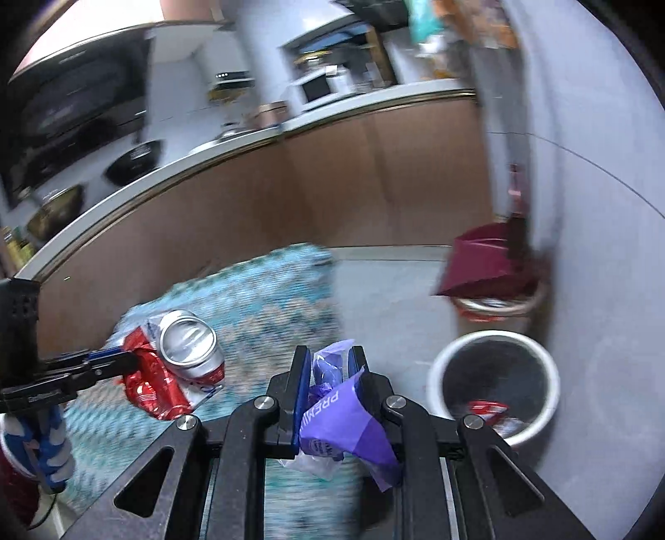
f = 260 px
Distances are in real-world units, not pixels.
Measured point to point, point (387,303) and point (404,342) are 227 millimetres apart.
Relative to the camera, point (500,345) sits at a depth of 430 millimetres.
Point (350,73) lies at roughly 1012 millimetres from the camera.
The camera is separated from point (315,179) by 1173 millimetres.
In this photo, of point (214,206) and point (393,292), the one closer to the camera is point (214,206).
